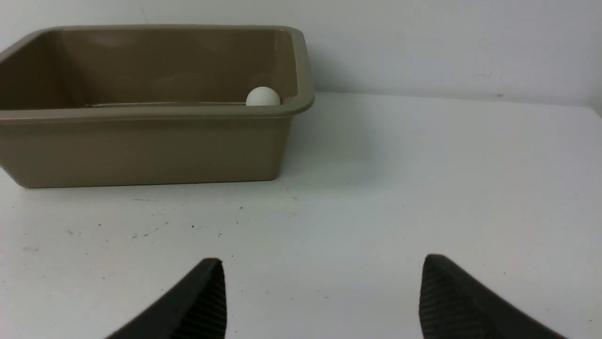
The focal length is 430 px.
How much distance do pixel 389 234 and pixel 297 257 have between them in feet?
0.261

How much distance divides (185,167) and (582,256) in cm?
33.6

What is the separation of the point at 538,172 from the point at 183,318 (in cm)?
43.3

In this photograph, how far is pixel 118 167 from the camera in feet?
1.234

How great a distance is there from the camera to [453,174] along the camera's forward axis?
426 mm

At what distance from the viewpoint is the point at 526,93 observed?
1.835 ft

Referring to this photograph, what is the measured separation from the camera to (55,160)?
36.2 centimetres

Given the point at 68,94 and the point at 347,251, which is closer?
the point at 347,251

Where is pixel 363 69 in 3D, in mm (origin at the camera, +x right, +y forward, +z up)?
(70, 562, 142)

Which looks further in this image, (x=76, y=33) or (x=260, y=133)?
(x=76, y=33)

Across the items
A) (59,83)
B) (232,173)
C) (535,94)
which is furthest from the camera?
(535,94)

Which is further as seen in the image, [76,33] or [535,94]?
[535,94]

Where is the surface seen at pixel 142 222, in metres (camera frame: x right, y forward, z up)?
(-0.140, 0.359, -0.038)

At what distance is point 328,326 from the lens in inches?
10.94

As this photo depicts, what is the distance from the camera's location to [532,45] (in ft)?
1.720

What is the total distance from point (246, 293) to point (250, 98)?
0.825ft

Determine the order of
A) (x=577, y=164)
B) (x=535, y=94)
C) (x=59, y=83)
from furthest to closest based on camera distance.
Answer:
(x=535, y=94)
(x=59, y=83)
(x=577, y=164)

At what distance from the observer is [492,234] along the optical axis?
35.5 cm

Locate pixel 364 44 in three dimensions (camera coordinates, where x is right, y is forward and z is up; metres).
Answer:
(0.070, 0.544, 0.169)

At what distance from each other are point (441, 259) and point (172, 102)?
48.6 cm

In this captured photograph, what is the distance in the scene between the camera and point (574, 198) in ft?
1.303

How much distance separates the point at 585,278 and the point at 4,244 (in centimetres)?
44.4

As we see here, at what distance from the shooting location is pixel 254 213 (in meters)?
0.371
